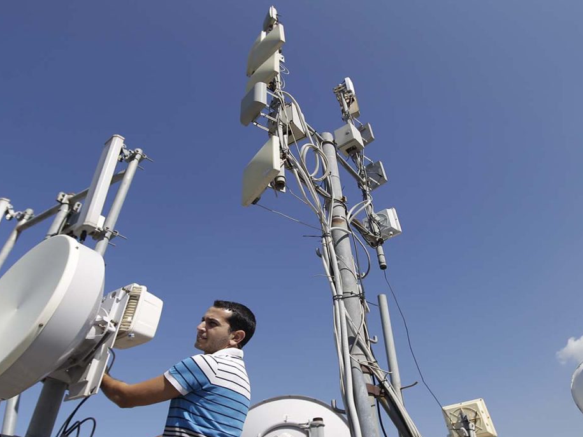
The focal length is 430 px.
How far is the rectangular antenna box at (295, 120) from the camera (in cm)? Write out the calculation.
Edges: (288, 103), (299, 141)
Physical size ≈ 39.0 cm
Size in pixels = sqrt((299 - 288)^2 + (141 - 103)^2) = 40 px
Depth = focal length * physical size / size in pixels = 430 * 39.0 / 40 = 419.2 cm
